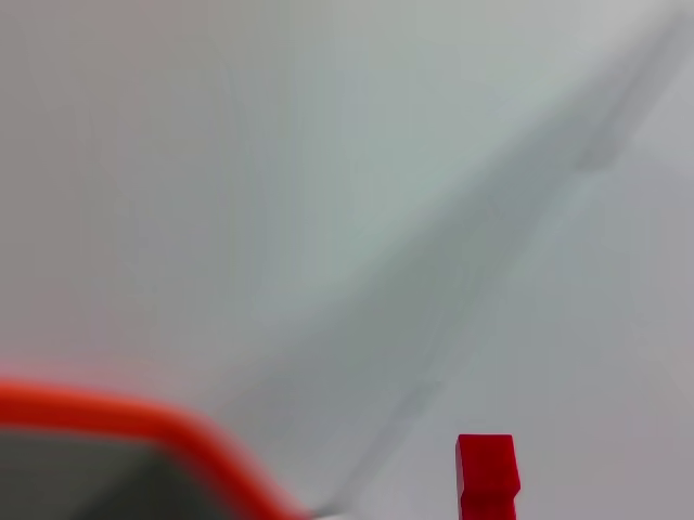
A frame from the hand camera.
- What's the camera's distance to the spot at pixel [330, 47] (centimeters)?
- roughly 40 cm
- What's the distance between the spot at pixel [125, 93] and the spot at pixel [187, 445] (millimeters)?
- roughly 279 mm
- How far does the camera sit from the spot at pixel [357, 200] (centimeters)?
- roughly 53 cm
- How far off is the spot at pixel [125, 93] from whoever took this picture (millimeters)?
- roughly 310 mm
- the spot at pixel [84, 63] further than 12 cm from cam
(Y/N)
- Y
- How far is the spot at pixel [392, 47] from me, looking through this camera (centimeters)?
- roughly 45 cm
